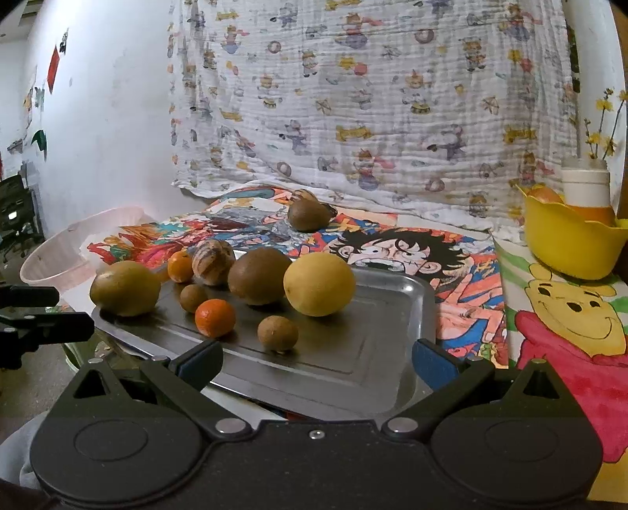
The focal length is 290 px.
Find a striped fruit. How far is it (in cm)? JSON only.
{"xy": [213, 262], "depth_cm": 28.4}
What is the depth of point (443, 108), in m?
0.414
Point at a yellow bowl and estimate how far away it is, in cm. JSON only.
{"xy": [568, 243], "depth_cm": 27.7}
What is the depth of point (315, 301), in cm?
23.3
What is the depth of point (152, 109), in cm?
73.9
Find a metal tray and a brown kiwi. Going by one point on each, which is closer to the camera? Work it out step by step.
Metal tray: pixel (353, 353), depth ~ 21.3 cm
Brown kiwi: pixel (259, 275), depth ~ 25.4 cm
Depths: 21.3 < 25.4
Answer: metal tray
